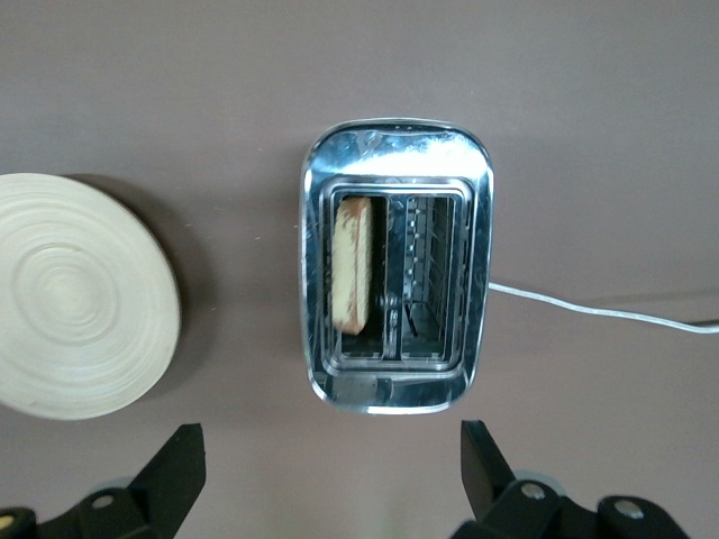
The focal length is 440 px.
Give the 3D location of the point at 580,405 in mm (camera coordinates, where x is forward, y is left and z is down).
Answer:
(588, -297, 183)

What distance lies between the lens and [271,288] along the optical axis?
545mm

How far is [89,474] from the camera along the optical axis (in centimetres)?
61.5

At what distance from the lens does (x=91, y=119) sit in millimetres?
494

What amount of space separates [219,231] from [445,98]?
30.7 cm

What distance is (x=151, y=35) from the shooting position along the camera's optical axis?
472 millimetres

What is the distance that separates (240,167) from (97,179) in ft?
0.568

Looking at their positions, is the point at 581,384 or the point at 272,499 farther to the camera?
the point at 272,499

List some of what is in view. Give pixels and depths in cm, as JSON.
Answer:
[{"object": "toaster", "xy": [397, 381], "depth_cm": 37.5}]

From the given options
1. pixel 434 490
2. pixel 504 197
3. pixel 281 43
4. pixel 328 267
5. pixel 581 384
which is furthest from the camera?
pixel 434 490

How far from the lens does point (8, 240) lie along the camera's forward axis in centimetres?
50.8

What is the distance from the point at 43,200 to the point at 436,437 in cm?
56.9

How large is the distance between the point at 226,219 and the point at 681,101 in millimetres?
544

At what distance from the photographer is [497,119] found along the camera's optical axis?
49.5 centimetres

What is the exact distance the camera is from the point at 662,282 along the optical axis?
21.40 inches

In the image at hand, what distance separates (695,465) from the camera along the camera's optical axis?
61.2 cm

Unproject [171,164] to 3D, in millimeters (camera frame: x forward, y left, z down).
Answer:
(507, 223, -125)

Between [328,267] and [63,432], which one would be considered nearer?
[328,267]
